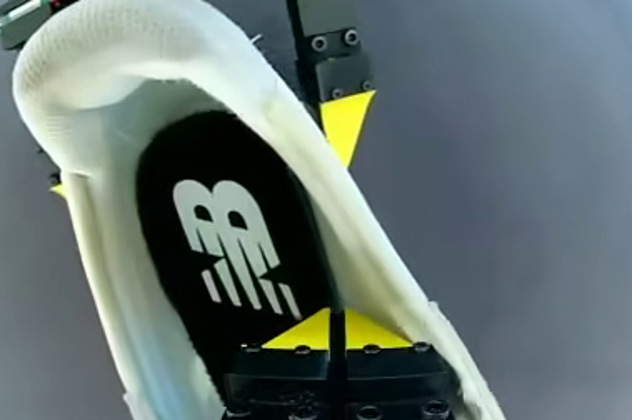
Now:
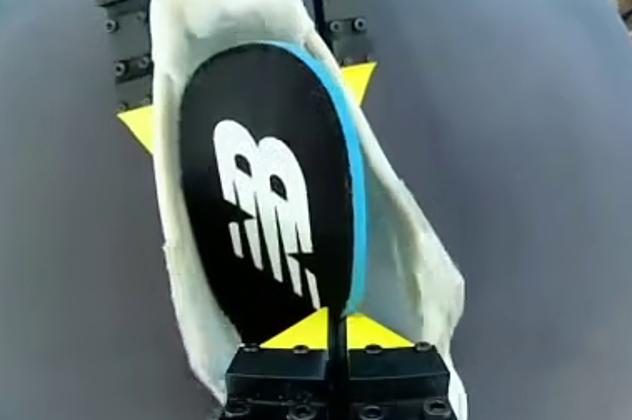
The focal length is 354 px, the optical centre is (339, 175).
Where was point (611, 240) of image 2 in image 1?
[624, 243]
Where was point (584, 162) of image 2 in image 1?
[601, 162]
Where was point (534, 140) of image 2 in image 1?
[552, 142]
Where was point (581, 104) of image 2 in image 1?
[599, 95]
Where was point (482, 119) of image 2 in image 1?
[497, 121]
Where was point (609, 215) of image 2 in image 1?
[623, 217]
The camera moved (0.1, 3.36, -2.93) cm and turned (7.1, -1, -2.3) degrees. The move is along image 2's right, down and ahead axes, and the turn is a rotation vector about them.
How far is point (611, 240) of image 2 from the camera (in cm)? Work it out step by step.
Same point in image 1: (624, 243)
Lens distortion: too large to triangulate
Depth by eye ≈ 22.3 cm
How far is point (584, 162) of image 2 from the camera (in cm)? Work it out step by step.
Same point in image 1: (601, 162)
Lens distortion: too large to triangulate
Depth by eye ≈ 23.1 cm
